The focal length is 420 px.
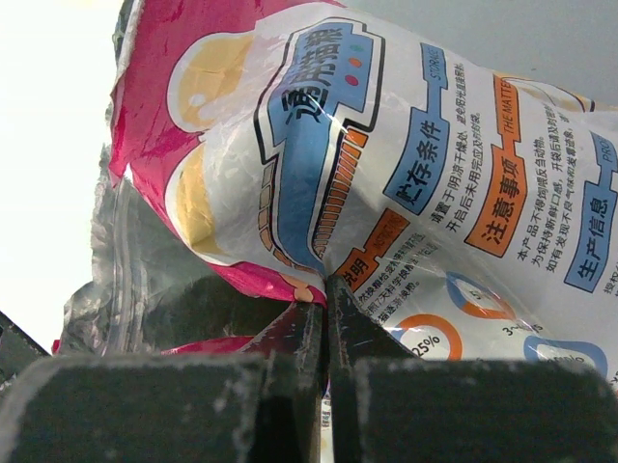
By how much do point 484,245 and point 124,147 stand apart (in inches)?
4.43

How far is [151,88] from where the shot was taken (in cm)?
13.6

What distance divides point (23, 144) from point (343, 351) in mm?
577

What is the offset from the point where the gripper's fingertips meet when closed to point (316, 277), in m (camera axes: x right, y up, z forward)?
(-0.003, 0.004, -0.022)

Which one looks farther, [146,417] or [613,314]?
[613,314]

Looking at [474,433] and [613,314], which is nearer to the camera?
[474,433]

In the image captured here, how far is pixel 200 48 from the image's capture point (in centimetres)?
14.0

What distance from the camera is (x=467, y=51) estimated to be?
314mm

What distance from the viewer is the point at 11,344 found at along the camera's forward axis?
0.537m

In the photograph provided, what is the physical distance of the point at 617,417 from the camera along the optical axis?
0.030m

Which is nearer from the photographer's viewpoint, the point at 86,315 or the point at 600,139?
the point at 600,139

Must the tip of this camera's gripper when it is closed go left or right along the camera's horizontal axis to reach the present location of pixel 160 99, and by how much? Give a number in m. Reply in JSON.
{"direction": "left", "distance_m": 0.053}

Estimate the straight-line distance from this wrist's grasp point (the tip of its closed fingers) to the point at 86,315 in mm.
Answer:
142

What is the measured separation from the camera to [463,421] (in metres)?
0.030

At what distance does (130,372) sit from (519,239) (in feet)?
0.344

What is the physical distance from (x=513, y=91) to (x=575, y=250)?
0.052 metres

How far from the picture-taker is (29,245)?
521mm

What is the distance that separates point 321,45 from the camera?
118 mm

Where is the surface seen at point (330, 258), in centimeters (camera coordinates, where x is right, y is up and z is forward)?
(0.7, -0.8, 12.5)

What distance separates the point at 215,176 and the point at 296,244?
0.096 feet

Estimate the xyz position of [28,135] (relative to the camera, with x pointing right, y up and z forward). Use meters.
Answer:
(-0.338, 0.116, 0.514)

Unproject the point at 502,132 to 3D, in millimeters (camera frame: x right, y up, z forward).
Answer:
(53, 27, 112)

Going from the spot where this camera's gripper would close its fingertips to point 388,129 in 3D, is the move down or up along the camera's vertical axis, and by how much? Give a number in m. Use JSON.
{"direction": "up", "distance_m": 0.043}

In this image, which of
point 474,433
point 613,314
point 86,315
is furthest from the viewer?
point 86,315

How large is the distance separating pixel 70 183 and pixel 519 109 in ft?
1.640

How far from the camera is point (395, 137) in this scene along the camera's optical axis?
0.100m

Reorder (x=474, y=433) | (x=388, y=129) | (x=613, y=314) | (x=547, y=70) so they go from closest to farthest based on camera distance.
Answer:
1. (x=474, y=433)
2. (x=388, y=129)
3. (x=613, y=314)
4. (x=547, y=70)
